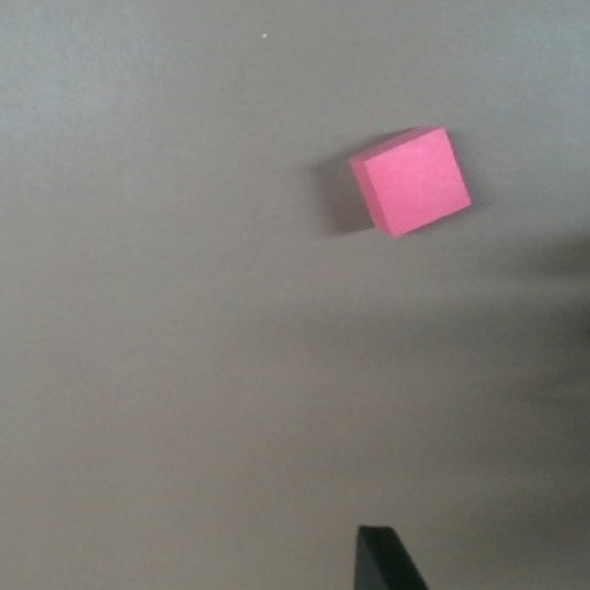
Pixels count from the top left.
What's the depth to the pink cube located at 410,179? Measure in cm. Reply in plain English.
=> From the lens, the pink cube located at 410,179 is about 50.9cm away.
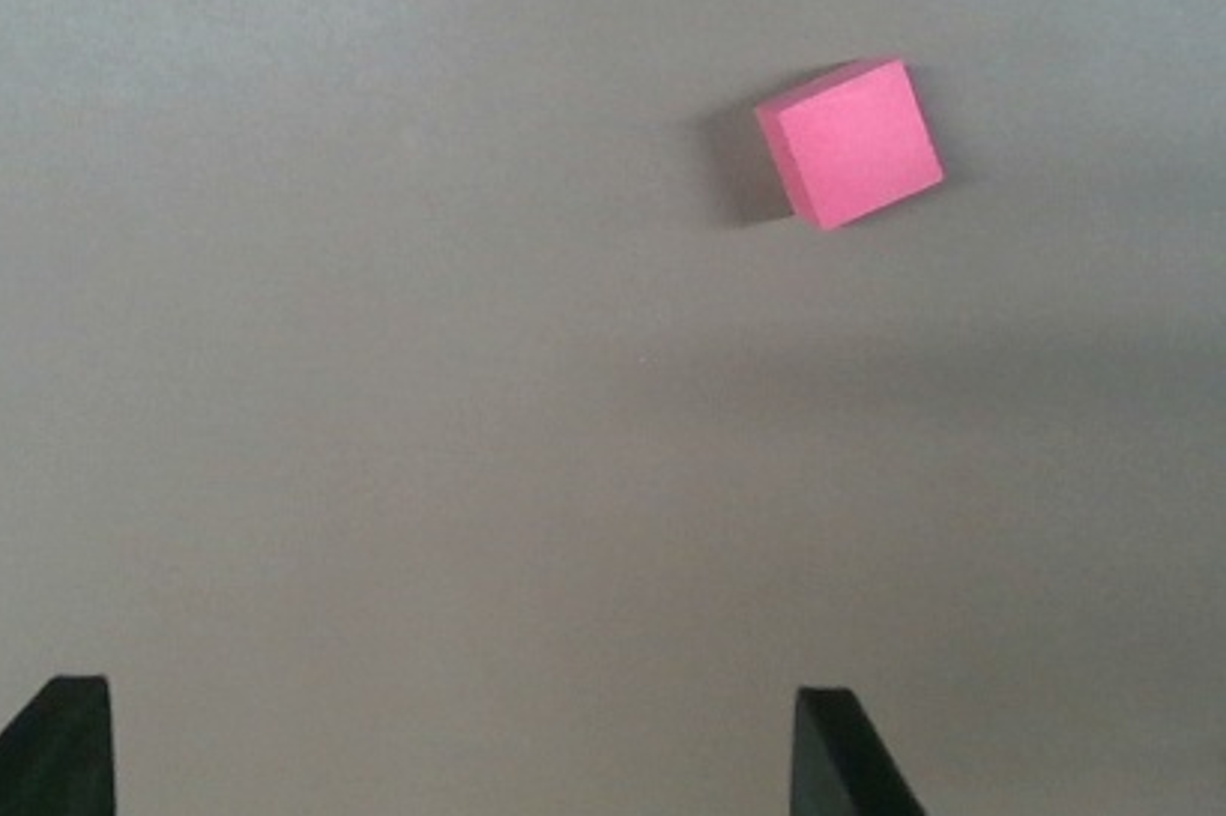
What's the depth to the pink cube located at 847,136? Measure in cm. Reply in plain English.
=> From the lens, the pink cube located at 847,136 is about 51.9cm away.
